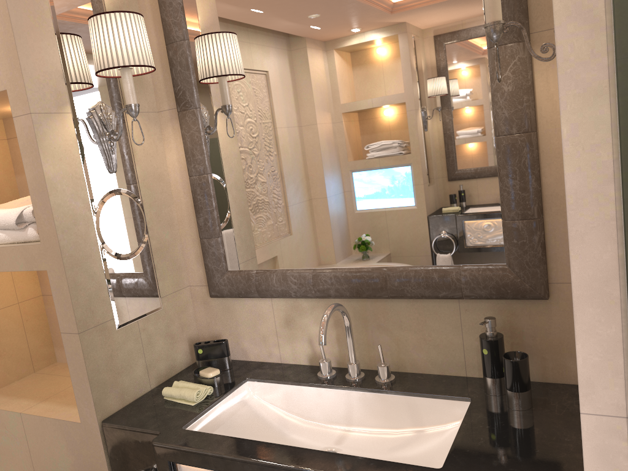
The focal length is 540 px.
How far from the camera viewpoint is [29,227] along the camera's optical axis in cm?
168

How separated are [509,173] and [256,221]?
0.82 m

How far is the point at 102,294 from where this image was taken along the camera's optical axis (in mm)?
1678

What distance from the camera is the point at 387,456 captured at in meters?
1.46

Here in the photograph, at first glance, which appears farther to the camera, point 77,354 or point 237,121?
point 237,121

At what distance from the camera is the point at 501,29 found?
1127 millimetres

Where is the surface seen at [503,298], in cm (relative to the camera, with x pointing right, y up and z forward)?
(52, -17, 148)

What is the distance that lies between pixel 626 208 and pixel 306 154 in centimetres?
199

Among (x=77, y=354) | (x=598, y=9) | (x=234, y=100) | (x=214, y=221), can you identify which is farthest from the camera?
(x=214, y=221)

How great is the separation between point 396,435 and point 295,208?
2.44 feet

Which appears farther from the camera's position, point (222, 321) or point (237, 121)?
point (222, 321)

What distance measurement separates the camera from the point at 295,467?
4.15 feet

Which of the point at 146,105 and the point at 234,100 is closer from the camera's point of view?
the point at 234,100

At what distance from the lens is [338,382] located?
1.68 m

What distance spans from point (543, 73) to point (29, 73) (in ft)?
4.47

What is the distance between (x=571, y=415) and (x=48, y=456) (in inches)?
63.1

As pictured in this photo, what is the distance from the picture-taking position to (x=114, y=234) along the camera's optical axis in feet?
5.67

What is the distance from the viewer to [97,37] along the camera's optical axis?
154 cm

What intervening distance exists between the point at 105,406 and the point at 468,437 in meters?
1.08

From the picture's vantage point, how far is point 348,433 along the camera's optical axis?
161cm

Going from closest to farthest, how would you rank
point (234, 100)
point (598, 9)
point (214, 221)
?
point (598, 9), point (234, 100), point (214, 221)

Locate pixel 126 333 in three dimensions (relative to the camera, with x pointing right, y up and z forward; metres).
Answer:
(-0.60, -0.32, 1.76)

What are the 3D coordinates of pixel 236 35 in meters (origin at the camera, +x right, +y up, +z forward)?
(-0.24, 0.62, 1.70)
